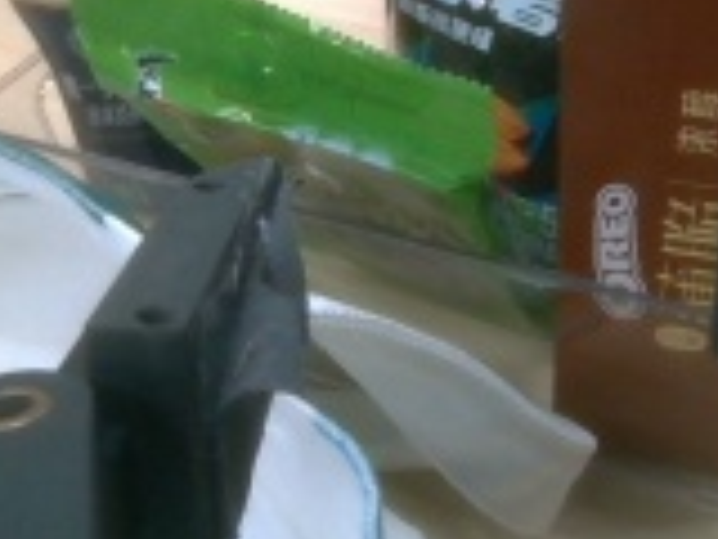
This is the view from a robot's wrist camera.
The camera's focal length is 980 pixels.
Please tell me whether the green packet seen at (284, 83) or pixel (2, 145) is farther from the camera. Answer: The green packet seen at (284, 83)
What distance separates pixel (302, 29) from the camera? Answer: About 20.1 cm
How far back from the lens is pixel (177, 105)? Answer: About 23.4 cm
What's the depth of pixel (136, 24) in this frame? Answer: About 23.1 cm
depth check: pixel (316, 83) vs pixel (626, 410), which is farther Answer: Pixel (626, 410)
